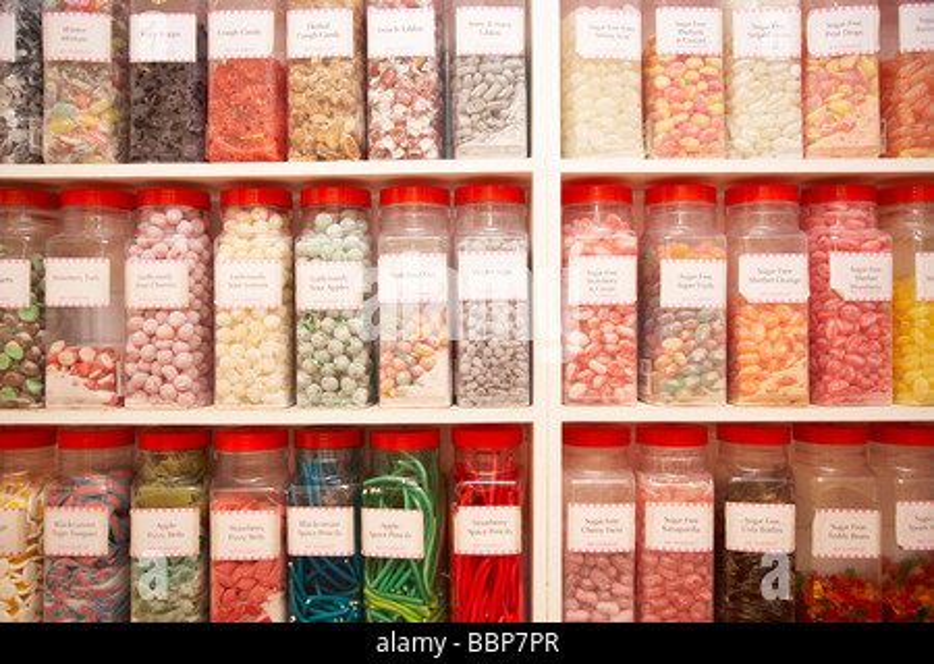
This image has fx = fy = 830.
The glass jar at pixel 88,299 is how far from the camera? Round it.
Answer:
106 centimeters
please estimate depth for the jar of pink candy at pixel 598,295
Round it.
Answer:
105 centimeters
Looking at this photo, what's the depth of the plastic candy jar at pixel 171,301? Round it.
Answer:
105 centimeters
